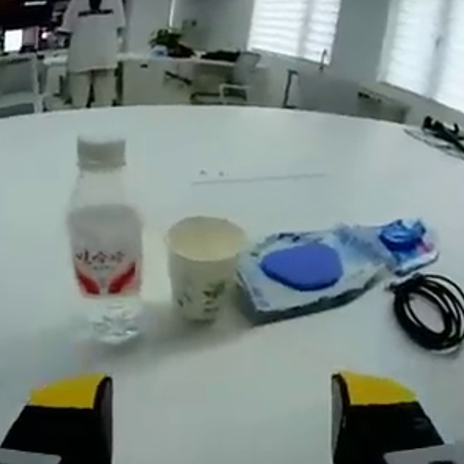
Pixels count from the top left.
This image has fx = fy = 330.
Tracing a straight line with your finger from the bottle seen at x=104, y=222 toward the white paper cup, do you move right or left?
=> Right
Splitting the image with a vertical line between the white paper cup and the blue disc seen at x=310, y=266, is the white paper cup in the right or left part?
=> Left
Taking horizontal pixel position as a number rising toward the right, does the blue disc score higher than the bottle seen at x=104, y=222?
=> Yes
